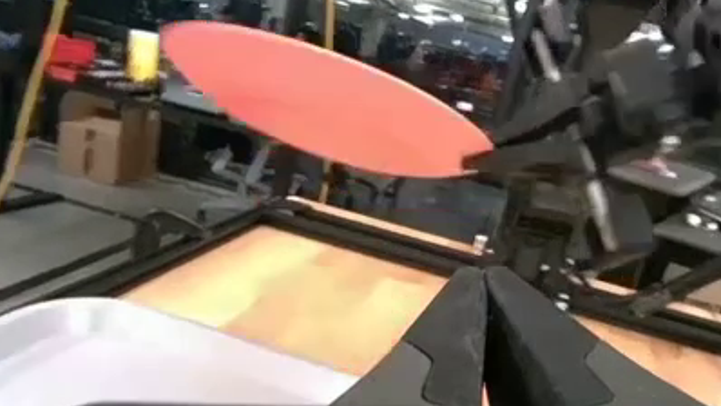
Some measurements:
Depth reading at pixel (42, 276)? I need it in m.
roughly 2.21 m
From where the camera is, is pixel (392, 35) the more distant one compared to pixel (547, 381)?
yes
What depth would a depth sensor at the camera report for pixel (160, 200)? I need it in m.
roughly 3.15 m
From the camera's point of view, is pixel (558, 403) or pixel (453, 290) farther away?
pixel (453, 290)
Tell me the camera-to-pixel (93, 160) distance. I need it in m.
roughly 3.26 m
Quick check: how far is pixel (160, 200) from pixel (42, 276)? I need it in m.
roughly 0.98 m
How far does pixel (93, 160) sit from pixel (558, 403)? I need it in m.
roughly 3.51 m
